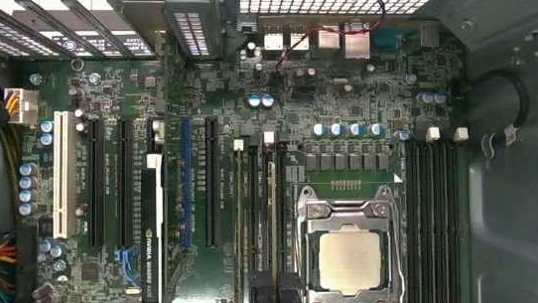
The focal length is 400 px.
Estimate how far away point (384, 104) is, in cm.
28.7
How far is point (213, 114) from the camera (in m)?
0.28
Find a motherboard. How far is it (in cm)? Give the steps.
Position in the image: (195, 180)
Edge pixels: (24, 214), (464, 175)
Size in the image = √((464 − 24)² + (214 − 175)²) = 442 px
True size ≈ 31.3 cm
Depth = focal length × true size ÷ size in the image = 400 × 31.3 ÷ 442 = 28.3 cm
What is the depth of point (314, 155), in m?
0.28
